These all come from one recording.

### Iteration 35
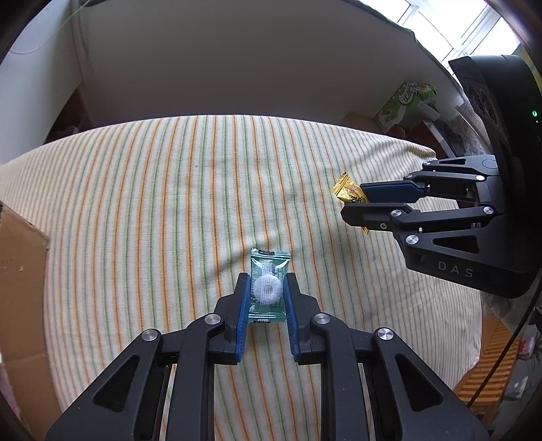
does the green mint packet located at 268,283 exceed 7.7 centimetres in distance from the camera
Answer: yes
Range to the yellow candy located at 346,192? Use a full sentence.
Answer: In this image, the depth of the yellow candy located at 346,192 is roughly 15.6 centimetres.
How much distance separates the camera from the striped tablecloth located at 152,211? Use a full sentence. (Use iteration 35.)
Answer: The striped tablecloth located at 152,211 lies at roughly 14.4 centimetres from the camera.

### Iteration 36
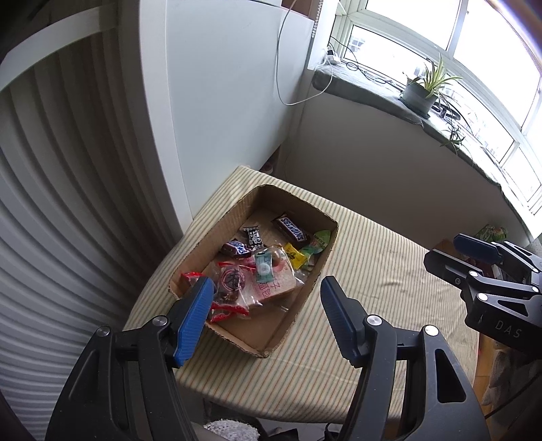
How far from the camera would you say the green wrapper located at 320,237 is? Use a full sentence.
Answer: The green wrapper located at 320,237 sits 37.5 centimetres from the camera.
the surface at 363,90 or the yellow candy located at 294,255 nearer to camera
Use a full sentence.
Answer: Comparing the surface at 363,90 and the yellow candy located at 294,255, the smaller distance from the camera belongs to the yellow candy located at 294,255.
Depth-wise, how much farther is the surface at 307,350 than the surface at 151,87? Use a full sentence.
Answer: Seen from the camera, the surface at 307,350 lies further off than the surface at 151,87 by about 12.7 centimetres.
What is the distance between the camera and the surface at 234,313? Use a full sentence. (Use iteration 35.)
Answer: From the look of it, the surface at 234,313 is 8.2 centimetres from the camera.
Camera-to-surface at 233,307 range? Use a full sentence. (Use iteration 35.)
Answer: The distance from the camera to the surface at 233,307 is 8.7 centimetres.
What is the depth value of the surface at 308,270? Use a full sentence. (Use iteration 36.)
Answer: Seen from the camera, the surface at 308,270 lies at a depth of 35.5 centimetres.
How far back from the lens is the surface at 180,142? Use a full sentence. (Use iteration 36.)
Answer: Seen from the camera, the surface at 180,142 lies at a depth of 26.3 centimetres.
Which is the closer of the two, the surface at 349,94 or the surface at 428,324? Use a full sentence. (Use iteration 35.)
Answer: Between the surface at 349,94 and the surface at 428,324, the one more in the foreground is the surface at 428,324.
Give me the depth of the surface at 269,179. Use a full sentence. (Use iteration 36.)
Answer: The z-distance from the camera to the surface at 269,179 is 48.3 centimetres.
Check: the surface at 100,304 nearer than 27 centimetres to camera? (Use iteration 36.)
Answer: no
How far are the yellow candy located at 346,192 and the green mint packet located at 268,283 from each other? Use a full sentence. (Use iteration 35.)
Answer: distance from the yellow candy located at 346,192 to the green mint packet located at 268,283 is roughly 9.3 centimetres
